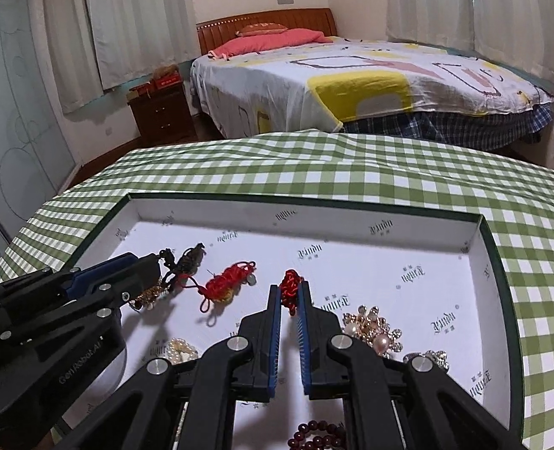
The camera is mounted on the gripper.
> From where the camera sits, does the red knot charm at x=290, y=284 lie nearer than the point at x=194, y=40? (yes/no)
Yes.
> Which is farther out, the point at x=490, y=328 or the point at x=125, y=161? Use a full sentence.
Ranking the point at x=490, y=328 and the point at x=125, y=161 by depth, the farther comes out as the point at x=125, y=161.
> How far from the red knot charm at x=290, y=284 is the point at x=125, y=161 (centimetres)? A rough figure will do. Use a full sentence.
The distance from the point at x=125, y=161 to the red knot charm at x=290, y=284 is 54 cm.
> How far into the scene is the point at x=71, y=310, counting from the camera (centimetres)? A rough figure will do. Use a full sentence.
In camera coordinates, the point at x=71, y=310 has a depth of 8 cm.
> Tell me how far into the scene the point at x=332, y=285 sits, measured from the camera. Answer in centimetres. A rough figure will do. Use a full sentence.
Seen from the camera, the point at x=332, y=285 lies at a depth of 17 cm.
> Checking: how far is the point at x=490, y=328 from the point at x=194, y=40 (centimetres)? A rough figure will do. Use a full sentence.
The actual distance between the point at x=490, y=328 and the point at x=194, y=40 is close to 244 cm.
